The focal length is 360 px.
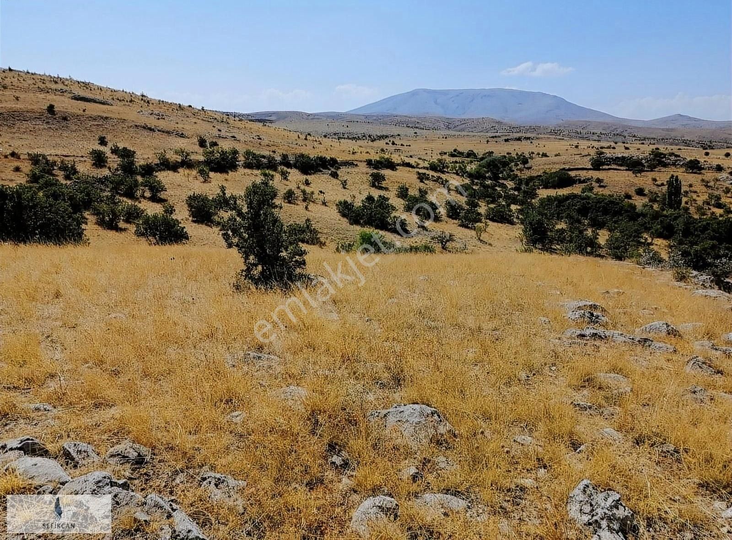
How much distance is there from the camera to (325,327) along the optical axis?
18.0ft

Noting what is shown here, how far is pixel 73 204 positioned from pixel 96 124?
1936cm

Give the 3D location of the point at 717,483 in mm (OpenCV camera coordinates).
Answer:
(2826, 1719, 2928)

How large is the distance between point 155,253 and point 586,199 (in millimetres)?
32468

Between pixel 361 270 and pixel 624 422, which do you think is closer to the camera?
pixel 624 422

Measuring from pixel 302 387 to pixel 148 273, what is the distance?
18.7 ft

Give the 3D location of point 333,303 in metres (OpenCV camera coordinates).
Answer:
(-0.61, 0.64, 6.90)

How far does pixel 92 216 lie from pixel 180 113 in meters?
30.9

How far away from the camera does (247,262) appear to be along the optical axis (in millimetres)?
8266

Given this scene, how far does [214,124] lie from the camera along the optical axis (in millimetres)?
41250

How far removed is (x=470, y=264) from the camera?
35.7 feet

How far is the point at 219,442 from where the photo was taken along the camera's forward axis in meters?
3.05

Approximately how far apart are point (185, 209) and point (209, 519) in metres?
20.5

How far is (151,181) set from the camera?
69.0ft

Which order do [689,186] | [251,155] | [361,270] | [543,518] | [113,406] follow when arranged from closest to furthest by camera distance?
[543,518]
[113,406]
[361,270]
[251,155]
[689,186]

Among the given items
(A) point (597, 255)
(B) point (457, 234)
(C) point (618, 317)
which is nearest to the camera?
(C) point (618, 317)

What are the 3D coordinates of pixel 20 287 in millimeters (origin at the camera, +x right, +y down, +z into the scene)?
(-5957, 296, 6285)

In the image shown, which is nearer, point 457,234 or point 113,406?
point 113,406

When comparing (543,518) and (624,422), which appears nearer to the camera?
(543,518)

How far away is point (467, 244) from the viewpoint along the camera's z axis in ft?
66.2

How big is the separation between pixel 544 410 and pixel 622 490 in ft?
3.07

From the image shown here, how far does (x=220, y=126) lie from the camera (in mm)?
40969

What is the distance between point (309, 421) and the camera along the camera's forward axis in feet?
11.2
